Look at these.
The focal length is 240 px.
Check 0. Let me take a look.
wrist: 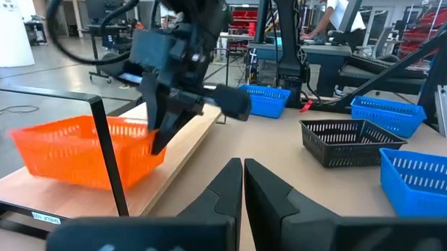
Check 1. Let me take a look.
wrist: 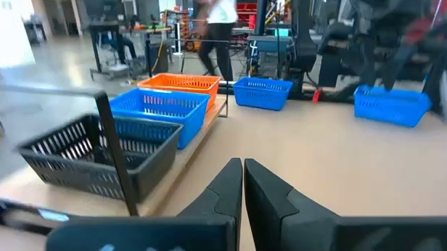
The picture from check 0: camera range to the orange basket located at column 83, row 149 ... 227 mm
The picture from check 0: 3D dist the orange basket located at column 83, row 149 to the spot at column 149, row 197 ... 87 mm
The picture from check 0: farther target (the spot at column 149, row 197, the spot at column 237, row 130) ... The spot at column 237, row 130
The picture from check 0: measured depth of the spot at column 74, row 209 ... 252 mm
